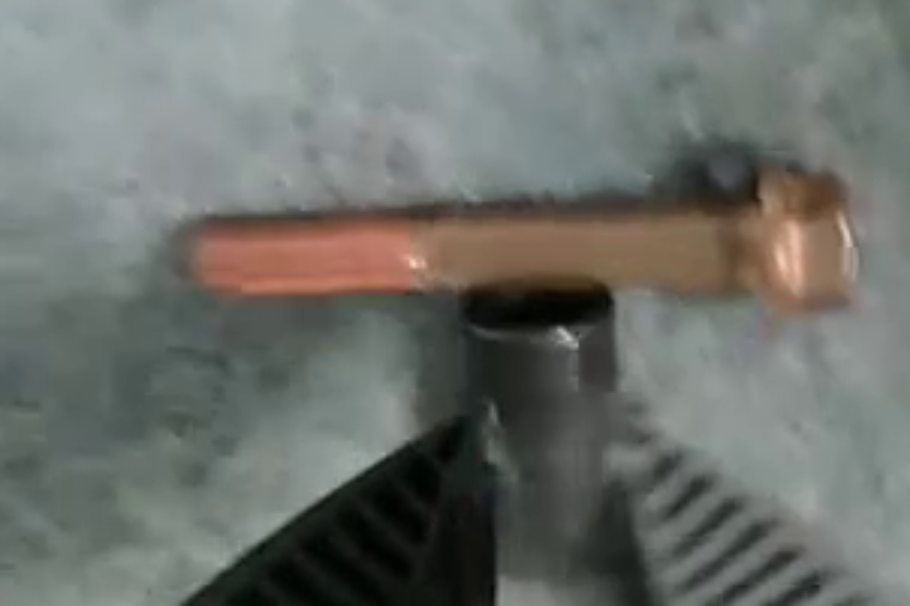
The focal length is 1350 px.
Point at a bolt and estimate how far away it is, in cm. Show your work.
Pixel: (522, 251)
Endpoints: (213, 217), (854, 237)
Apparent size = √((854 − 213)² + (237 − 217)²) = 641 px
Real size ≈ 7.5 cm
Depth = focal length × real size / apparent size = 1350 × 7.5 / 641 = 15.8 cm
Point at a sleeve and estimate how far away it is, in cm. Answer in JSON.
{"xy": [540, 384], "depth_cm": 13.6}
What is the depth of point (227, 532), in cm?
17.8
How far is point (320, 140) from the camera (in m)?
0.157
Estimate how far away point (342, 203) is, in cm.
16.0
